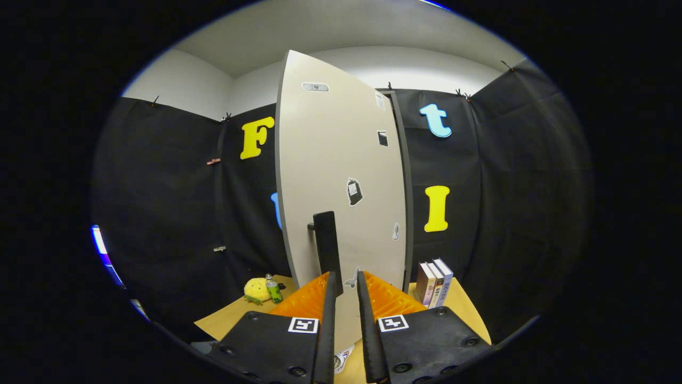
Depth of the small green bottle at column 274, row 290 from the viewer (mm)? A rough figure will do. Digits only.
645
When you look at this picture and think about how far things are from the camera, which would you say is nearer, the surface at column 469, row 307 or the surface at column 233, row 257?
surface at column 469, row 307
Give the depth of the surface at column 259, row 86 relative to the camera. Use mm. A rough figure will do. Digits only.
1031
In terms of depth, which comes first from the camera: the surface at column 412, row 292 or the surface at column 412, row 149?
surface at column 412, row 292
